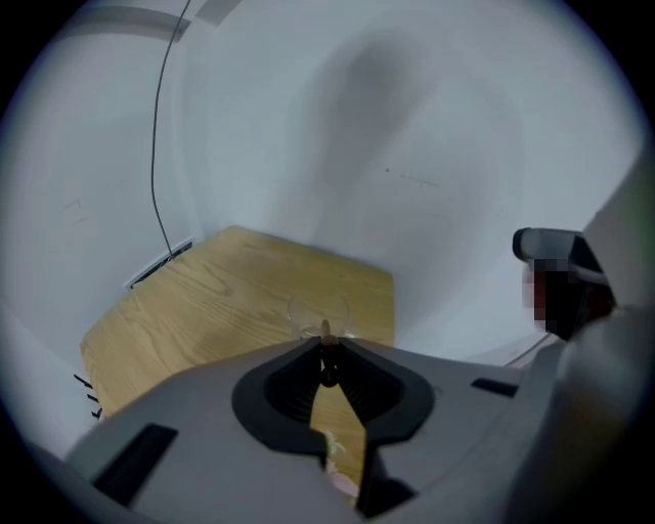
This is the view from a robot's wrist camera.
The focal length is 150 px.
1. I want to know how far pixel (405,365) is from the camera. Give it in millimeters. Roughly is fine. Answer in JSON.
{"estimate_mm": 62}
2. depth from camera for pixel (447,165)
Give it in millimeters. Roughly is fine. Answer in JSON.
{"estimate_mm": 267}
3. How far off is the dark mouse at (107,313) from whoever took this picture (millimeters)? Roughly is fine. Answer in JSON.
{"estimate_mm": null}
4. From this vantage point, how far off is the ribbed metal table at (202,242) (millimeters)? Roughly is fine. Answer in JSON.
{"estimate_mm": null}
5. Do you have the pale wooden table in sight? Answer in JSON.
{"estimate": true}
